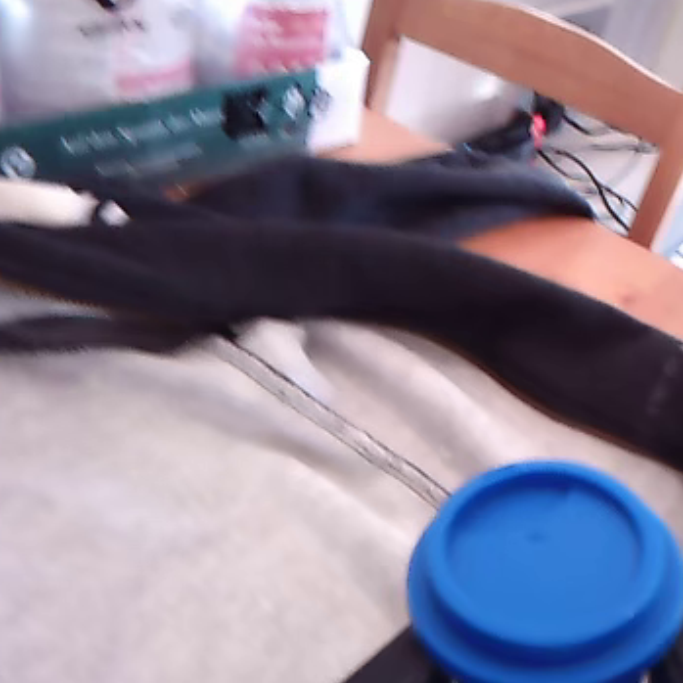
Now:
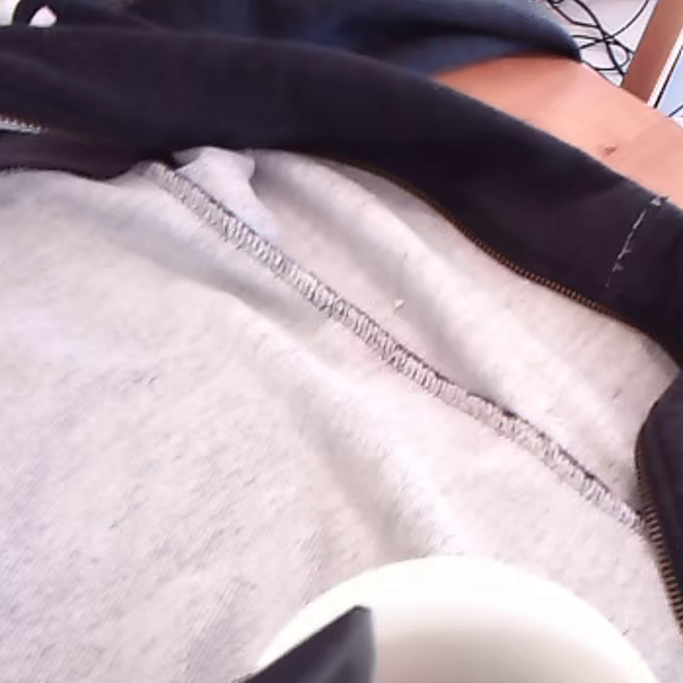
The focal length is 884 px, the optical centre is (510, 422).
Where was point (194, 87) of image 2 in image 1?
[253, 266]
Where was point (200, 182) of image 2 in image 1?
[258, 352]
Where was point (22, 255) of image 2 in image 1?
[92, 428]
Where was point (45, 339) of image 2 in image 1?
[117, 508]
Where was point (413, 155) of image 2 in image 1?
[451, 315]
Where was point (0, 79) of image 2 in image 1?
[79, 269]
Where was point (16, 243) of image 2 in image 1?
[86, 417]
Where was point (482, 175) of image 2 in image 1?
[516, 330]
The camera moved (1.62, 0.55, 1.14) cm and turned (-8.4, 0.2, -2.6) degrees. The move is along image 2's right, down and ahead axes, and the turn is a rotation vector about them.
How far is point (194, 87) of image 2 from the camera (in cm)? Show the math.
Match in image 1: (253, 266)
Lens distortion: small
With the camera's turn undone = (253, 266) rotated by (8.4, -0.2, 2.6) degrees = (250, 115)
Disparity in x = 250 - 194 = 56 px
Pixels from centre = 250 - 510 = -260 px
Depth = (focal length * move right - pixels from centre * move ahead) / disparity = (884 * 1.62 - (-260) * 1.14) / 56 = (1432.08 - (-296.4)) / 56 = 1728.48 / 56 = 30.9 cm
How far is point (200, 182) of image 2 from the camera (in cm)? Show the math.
Match in image 1: (258, 352)
Lens distortion: small
With the camera's turn undone = (258, 352) rotated by (8.4, -0.2, 2.6) degrees = (255, 207)
Disparity in x = 255 - 200 = 55 px
Pixels from centre = 255 - 510 = -255 px
Depth = (focal length * move right - pixels from centre * move ahead) / disparity = (884 * 1.62 - (-255) * 1.14) / 55 = (1432.08 - (-290.7)) / 55 = 1722.78 / 55 = 31.3 cm
